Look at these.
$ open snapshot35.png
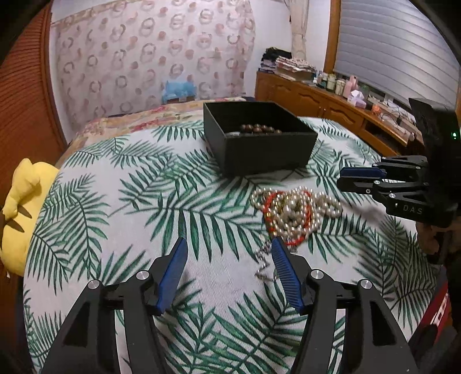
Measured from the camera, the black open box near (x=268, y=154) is 20 centimetres away.
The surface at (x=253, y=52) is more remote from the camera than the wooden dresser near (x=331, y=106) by 51 centimetres.
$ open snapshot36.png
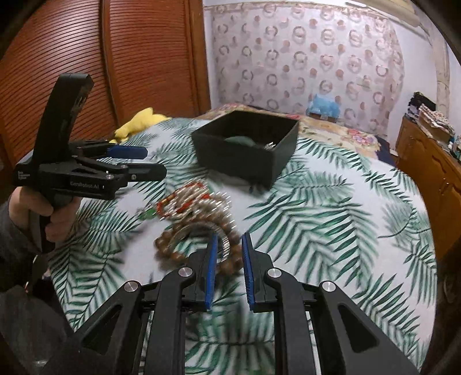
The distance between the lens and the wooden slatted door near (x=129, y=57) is 68 centimetres.
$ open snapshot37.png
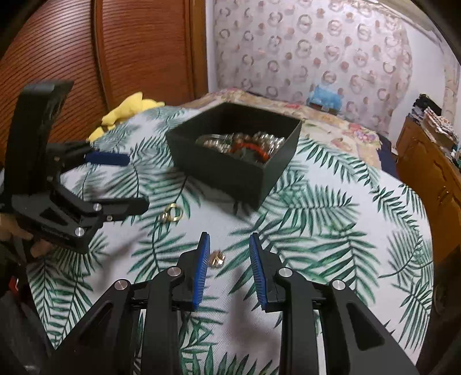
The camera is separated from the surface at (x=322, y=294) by 7 centimetres.
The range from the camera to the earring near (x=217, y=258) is 15 centimetres.
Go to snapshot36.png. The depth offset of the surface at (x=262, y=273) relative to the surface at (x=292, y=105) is -173 centimetres.
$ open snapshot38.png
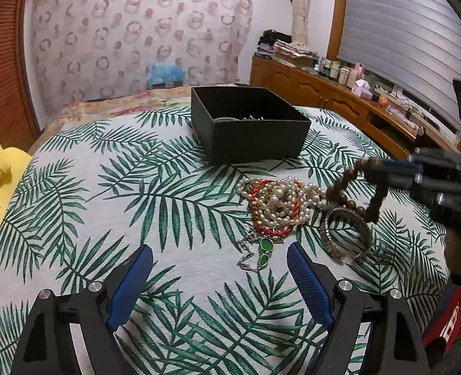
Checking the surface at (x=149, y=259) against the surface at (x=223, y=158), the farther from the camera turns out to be the surface at (x=223, y=158).
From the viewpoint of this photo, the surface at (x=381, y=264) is 15 centimetres away.
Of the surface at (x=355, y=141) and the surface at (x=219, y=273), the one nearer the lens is the surface at (x=219, y=273).
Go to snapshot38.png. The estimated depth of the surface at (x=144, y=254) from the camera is 10 centimetres.
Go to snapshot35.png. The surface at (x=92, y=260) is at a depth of 12 centimetres.
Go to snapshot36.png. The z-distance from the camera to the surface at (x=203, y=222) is 17 centimetres.
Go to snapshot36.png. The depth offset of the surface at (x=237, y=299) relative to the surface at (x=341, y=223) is -4 centimetres.
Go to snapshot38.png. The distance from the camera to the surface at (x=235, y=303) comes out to 12 centimetres.
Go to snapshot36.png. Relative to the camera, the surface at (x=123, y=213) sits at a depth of 21 centimetres.
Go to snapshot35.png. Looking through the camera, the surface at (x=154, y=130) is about 30 centimetres away.
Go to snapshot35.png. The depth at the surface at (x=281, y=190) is 21 centimetres.
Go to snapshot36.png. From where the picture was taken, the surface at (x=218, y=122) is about 29 centimetres away.
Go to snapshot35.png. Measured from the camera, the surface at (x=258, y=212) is 18 centimetres away.
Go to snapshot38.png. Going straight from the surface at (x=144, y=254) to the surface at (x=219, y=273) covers 6 centimetres.
